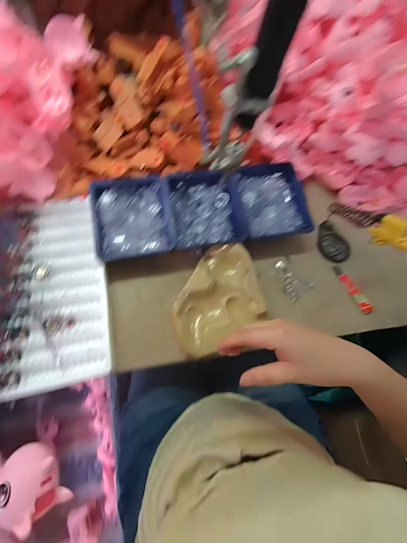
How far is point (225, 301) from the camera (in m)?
0.407
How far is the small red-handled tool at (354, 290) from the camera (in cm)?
47.6
